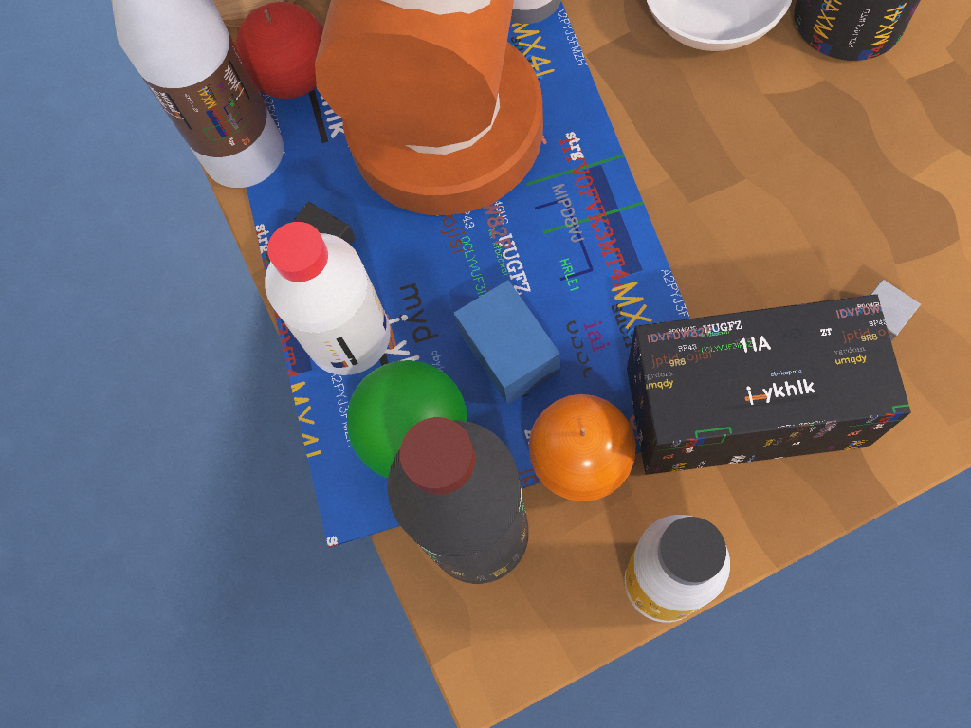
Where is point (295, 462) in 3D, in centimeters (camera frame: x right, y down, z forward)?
(-27.2, 14.0, 130.5)

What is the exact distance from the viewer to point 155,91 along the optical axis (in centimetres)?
55.9

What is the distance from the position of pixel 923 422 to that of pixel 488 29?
351 mm

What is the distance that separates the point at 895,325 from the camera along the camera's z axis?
555 millimetres

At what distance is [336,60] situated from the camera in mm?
503

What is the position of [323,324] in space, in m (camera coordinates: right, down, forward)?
(-0.092, -0.022, 0.520)

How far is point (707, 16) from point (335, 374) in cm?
37.8

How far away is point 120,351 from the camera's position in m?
1.387

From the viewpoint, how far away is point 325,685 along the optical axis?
47.15 inches

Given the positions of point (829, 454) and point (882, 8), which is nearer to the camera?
point (829, 454)

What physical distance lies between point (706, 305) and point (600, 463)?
0.151 meters

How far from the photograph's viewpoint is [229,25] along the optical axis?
0.703 meters

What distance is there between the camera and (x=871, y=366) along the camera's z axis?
497mm

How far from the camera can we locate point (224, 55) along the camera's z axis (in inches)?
21.68

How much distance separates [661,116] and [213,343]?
0.916m

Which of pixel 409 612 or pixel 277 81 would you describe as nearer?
pixel 409 612
